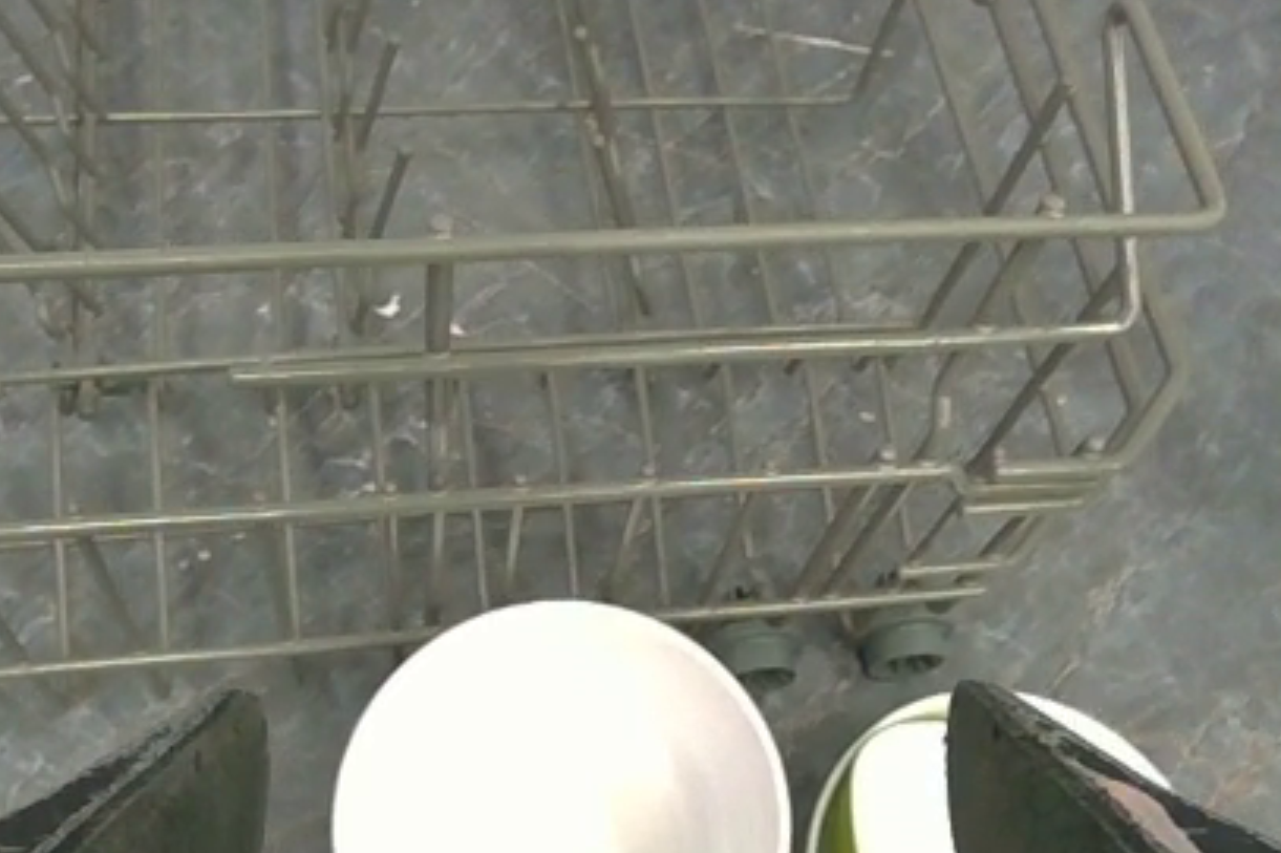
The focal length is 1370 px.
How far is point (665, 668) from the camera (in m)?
0.354
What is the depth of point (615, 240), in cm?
24.0
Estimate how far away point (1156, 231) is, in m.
0.262
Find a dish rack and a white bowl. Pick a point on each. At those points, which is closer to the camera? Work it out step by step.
Dish rack: pixel (388, 102), depth ≈ 55.0 cm
White bowl: pixel (564, 810), depth ≈ 37.2 cm
Compare the depths: 37.2 < 55.0
Closer: white bowl
